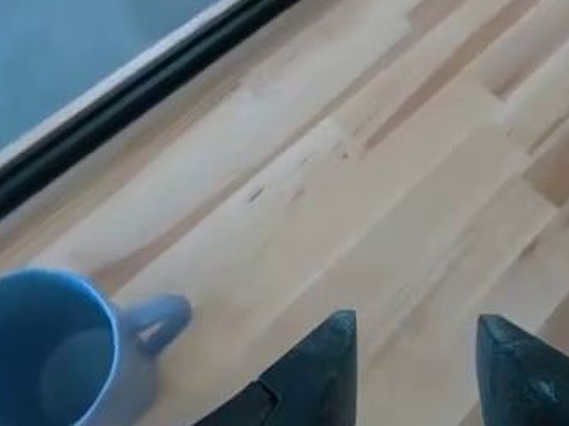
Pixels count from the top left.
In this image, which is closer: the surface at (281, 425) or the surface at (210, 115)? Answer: The surface at (281, 425)
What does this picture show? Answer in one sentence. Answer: A gripper's two dark jaws are held above a light wooden surface with a blue mug off to the left.
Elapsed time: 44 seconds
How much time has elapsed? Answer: 44 seconds
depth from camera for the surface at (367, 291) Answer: 37.9 cm
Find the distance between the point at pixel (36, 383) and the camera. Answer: 35.9 cm
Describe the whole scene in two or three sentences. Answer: A pale wooden surface with visible planks and a few darker streaks fills most of the view. A blue mug is partly visible at the lower left with its handle pointing right, and two dark gripper jaws reach in from the bottom edge. A black strip runs diagonally across the upper left, with a grey-blue area beyond it.
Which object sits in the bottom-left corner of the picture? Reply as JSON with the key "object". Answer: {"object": "mug"}
